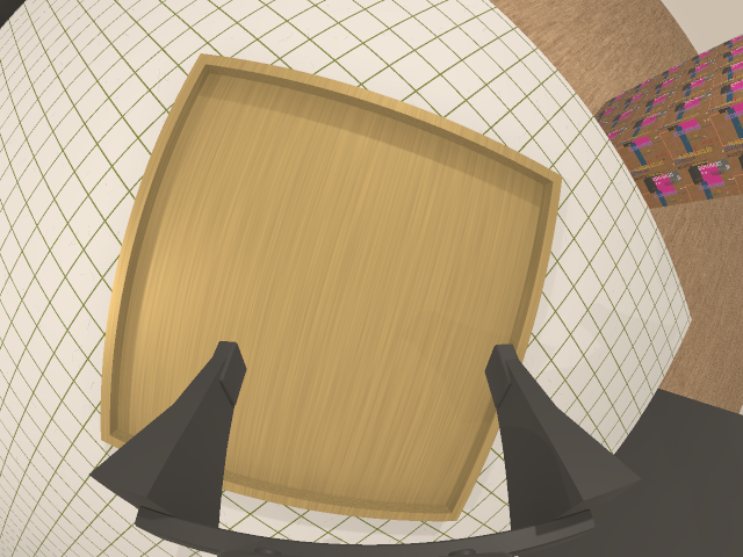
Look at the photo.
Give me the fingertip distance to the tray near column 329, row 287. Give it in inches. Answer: approximately 3 in
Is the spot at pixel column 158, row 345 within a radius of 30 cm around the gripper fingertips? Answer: yes
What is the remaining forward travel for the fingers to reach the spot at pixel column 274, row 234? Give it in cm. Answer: approximately 8 cm
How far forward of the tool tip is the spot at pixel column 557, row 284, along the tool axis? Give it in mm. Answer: approximately 93 mm
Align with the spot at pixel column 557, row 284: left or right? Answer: right
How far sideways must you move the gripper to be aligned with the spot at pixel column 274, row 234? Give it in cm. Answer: left by 5 cm
